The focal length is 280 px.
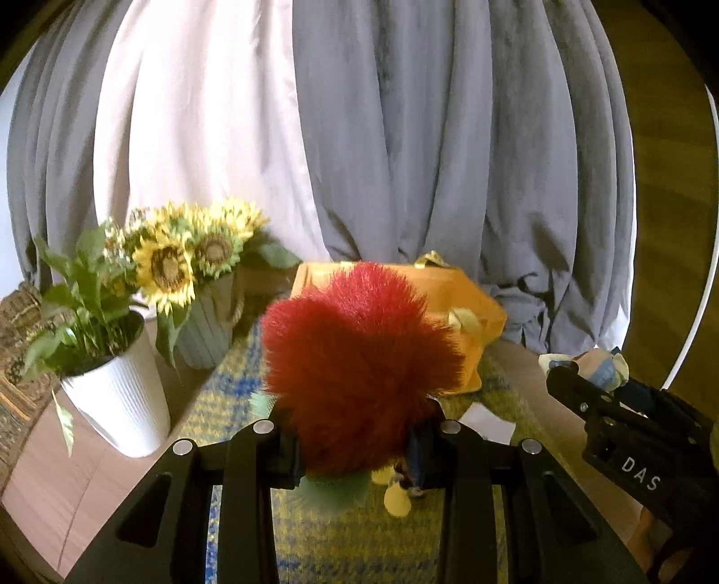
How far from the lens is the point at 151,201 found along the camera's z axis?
0.380m

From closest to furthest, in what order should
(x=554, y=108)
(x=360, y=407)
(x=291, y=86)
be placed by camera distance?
(x=360, y=407) → (x=554, y=108) → (x=291, y=86)

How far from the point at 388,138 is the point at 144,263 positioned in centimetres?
41.6

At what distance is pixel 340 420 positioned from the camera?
0.265ft

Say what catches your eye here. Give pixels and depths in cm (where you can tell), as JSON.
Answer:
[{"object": "orange basket", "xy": [472, 324], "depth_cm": 31.5}, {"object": "cloth toy", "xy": [602, 364]}, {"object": "white hoop", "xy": [711, 269]}, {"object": "red furry plush", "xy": [359, 364], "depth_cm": 8.5}, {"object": "white ribbed pot", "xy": [117, 395]}]

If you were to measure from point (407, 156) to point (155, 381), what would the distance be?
1.646 feet

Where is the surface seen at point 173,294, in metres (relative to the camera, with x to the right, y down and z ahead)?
(-0.216, -0.013, 0.276)

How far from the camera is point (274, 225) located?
1.579 ft

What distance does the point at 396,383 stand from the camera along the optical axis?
8.6cm

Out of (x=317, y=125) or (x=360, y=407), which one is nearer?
(x=360, y=407)

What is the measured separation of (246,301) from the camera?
20.90 inches

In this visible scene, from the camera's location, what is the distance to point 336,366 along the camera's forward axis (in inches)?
3.32

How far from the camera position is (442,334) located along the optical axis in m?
0.094

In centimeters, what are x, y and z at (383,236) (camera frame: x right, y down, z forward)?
(5.1, -12.5, 49.3)

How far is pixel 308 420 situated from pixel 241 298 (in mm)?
385

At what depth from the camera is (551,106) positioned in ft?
0.970

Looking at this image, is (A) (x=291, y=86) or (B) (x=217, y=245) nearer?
(B) (x=217, y=245)
